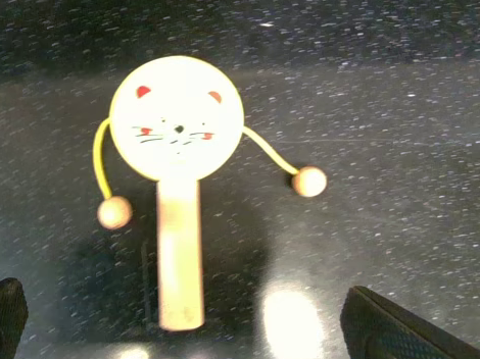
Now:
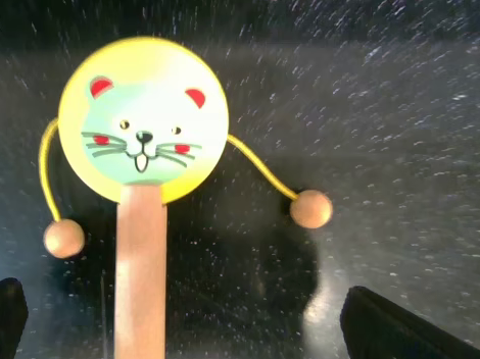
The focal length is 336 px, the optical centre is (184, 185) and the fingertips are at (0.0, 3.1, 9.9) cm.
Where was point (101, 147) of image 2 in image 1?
[146, 137]
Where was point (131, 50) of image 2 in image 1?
[165, 64]
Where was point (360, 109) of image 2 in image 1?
[338, 106]
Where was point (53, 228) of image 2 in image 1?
[105, 205]
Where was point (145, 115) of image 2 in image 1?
[178, 112]
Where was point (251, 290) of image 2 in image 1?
[265, 252]
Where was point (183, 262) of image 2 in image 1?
[209, 232]
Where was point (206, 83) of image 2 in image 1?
[224, 87]
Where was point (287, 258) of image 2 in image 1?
[293, 224]
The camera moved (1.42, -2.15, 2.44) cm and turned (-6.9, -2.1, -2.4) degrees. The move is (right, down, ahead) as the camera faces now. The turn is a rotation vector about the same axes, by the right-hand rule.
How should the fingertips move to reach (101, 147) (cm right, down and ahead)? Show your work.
Same point in image 1: (146, 137)
Lens distortion: small
Without the rotation = (146, 137) rotated by (6.9, 2.1, 2.4) degrees = (161, 94)
Parallax in x = 161 − 101 = 60 px
Pixels from centre = 161 − 184 = -23 px
Depth = (focal length × move right − pixels from centre × move ahead) ÷ parallax = (336 × 1.42 − (-23) × 2.44) ÷ 60 = (477.12 − (-56.12)) ÷ 60 = 533.24 ÷ 60 = 8.9 cm
Right of the camera = (x − centre x) × depth ÷ focal length = (101 − 184) × 8.9 ÷ 336 = -2.2 cm
Down from the camera = (y − centre y) × depth ÷ focal length = (147 − 185) × 8.9 ÷ 336 = -1.0 cm
From the fingertips = (right, down, depth) − fingertips = (-2.2, -1.0, 8.9) − (0.0, 3.1, 9.9) = (-2.2, -4.1, -1.0) cm
Between the fingers? no
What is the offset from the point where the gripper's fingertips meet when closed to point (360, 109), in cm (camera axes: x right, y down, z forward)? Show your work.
Same point in image 1: (338, 106)
Lens distortion: small
Without the rotation = (338, 106) rotated by (6.9, 2.1, 2.4) degrees = (363, 67)
Parallax in y = 67 − 109 = -42 px
Pixels from centre = 67 − 185 = -118 px
Depth = (focal length × move down − pixels from centre × move ahead) ÷ parallax = (336 × (-2.15) − (-118) × 2.44) ÷ (-42) = (-722.4 − (-287.92)) ÷ (-42) = -434.48 ÷ (-42) = 10.3 cm
Right of the camera = (x − centre x) × depth ÷ focal length = (360 − 184) × 10.3 ÷ 336 = 5.4 cm
Down from the camera = (y − centre y) × depth ÷ focal length = (109 − 185) × 10.3 ÷ 336 = -2.3 cm
From the fingertips = (right, down, depth) − fingertips = (5.4, -2.3, 10.3) − (0.0, 3.1, 9.9) = (5.4, -5.4, 0.4) cm
Between the fingers? no
